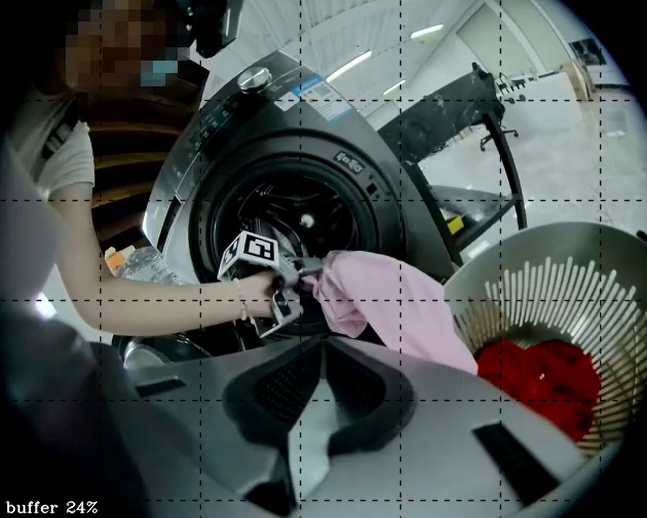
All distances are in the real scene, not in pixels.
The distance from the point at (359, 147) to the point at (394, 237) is 0.195 m.
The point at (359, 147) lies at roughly 0.244 m from the camera.
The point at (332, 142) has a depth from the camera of 0.243 m.
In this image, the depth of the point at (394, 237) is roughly 0.314 m.
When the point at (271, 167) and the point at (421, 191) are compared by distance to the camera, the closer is the point at (271, 167).
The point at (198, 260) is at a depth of 0.315 m.
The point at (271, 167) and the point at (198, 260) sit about 0.272 m from each other.
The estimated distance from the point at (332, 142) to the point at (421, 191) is 0.336 m.
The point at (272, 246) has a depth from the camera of 0.260 m.
